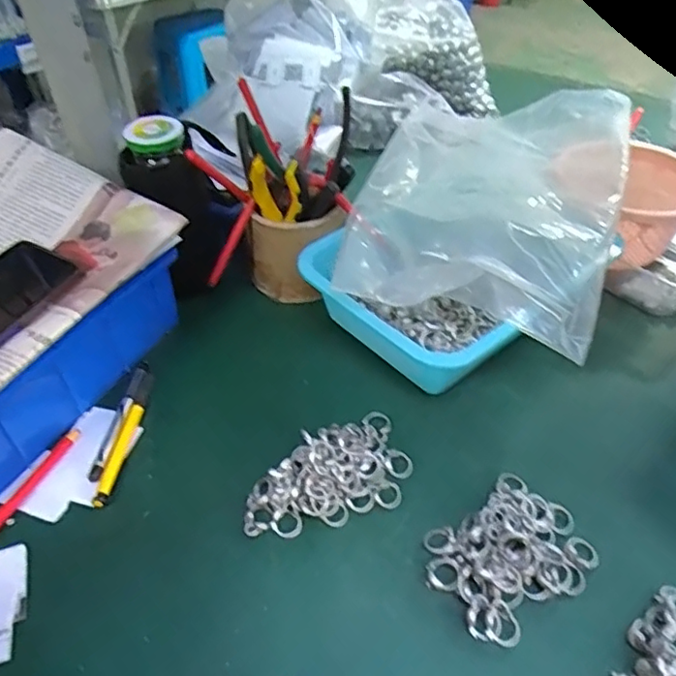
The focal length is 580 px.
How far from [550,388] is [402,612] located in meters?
0.24

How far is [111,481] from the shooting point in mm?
438

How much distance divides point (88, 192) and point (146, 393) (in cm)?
17.5

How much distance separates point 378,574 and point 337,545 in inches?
1.37

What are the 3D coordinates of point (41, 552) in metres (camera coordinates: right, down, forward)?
(-0.205, 0.148, 0.403)

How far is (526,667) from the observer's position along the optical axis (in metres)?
0.34

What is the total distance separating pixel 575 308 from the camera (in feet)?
1.41

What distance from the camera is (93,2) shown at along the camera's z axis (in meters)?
1.51

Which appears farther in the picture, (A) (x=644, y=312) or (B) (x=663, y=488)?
(A) (x=644, y=312)

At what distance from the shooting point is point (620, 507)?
426 millimetres

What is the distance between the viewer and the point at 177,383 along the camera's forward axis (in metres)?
0.51

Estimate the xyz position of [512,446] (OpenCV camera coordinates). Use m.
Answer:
(0.139, 0.087, 0.465)

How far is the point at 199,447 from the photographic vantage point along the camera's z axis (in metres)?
0.46

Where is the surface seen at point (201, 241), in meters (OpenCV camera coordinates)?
(-0.137, -0.097, 0.589)

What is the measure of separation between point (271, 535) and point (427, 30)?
75.7 centimetres

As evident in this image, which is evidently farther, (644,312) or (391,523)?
(644,312)

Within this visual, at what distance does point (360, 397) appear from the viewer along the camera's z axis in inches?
19.94

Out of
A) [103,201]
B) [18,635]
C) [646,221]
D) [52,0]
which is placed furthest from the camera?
[646,221]

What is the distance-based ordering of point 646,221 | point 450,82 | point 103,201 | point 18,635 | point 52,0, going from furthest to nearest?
1. point 450,82
2. point 646,221
3. point 103,201
4. point 52,0
5. point 18,635

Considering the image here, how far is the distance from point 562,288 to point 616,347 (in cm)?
14.9

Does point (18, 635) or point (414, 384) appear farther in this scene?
point (414, 384)

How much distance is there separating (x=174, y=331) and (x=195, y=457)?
152 mm

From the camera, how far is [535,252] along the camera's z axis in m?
0.45
